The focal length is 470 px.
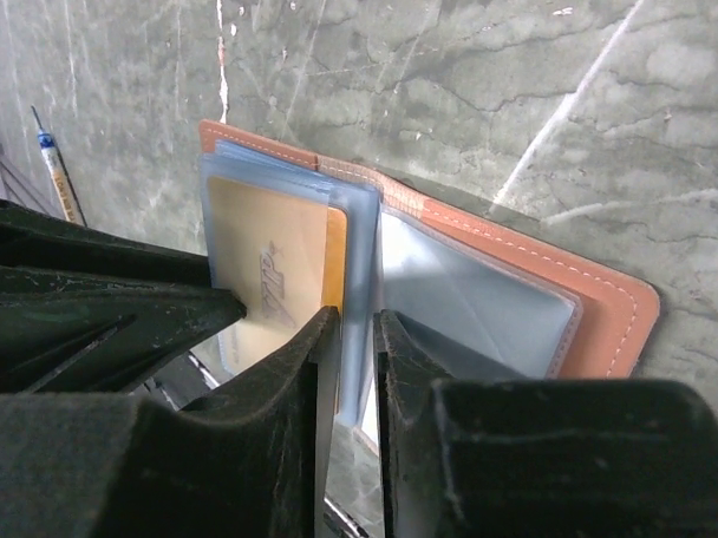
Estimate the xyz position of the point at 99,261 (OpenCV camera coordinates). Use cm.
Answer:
(-8.9, -0.3, 16.2)

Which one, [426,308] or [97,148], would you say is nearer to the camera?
[426,308]

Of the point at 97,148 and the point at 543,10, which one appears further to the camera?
the point at 97,148

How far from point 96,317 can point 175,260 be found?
0.116 ft

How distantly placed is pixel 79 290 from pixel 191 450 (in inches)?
4.69

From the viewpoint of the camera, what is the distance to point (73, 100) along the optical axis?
319mm

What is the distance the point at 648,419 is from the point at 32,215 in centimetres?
18.1

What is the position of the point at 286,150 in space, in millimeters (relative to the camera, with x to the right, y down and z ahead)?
(-25, -42, 163)

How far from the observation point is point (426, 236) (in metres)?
0.127

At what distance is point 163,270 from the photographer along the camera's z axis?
0.565 ft

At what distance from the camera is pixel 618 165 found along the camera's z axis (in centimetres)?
9.0

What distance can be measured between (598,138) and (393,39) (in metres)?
0.059

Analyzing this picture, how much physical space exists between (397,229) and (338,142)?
0.035 metres

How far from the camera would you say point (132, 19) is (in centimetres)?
22.1

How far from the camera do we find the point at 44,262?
155mm

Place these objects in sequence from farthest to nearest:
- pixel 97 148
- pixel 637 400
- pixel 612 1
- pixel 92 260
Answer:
pixel 97 148
pixel 92 260
pixel 612 1
pixel 637 400

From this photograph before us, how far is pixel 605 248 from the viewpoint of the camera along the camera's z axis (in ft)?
0.319

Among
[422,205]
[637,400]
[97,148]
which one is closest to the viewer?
[637,400]

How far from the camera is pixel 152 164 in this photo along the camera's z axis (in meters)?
0.256

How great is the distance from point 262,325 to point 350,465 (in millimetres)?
76

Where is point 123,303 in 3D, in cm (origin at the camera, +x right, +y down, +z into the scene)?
(-7.4, 1.1, 14.7)

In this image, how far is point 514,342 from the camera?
4.50 inches

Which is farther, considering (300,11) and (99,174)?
(99,174)
